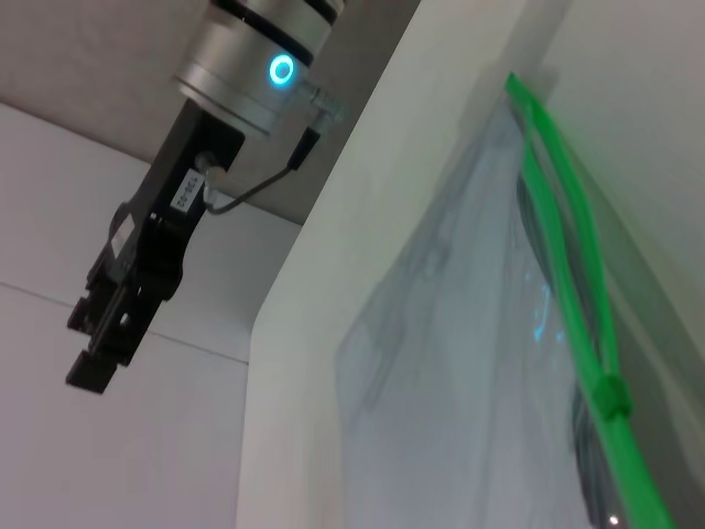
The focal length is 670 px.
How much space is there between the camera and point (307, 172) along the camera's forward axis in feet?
3.919

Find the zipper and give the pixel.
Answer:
[573,287]

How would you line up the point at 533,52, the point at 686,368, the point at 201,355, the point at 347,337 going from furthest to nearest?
the point at 201,355
the point at 347,337
the point at 533,52
the point at 686,368

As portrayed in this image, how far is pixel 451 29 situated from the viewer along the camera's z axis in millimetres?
605

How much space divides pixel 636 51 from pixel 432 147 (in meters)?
0.229

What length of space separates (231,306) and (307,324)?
0.990 feet

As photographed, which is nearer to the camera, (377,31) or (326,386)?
(326,386)

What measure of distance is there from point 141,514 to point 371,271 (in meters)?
0.356

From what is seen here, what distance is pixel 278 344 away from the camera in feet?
2.746

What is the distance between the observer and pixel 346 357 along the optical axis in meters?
0.592

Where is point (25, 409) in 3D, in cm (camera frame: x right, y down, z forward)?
(-33.8, 15.1, 71.9)

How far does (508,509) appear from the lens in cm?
32.3

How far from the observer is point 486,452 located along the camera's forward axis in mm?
354

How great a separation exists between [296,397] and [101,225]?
47.8 cm

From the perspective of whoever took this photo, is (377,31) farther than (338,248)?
Yes

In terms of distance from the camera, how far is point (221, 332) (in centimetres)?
96.8

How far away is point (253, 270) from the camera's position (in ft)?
3.638

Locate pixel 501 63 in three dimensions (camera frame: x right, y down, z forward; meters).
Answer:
(0.111, -0.145, 0.480)
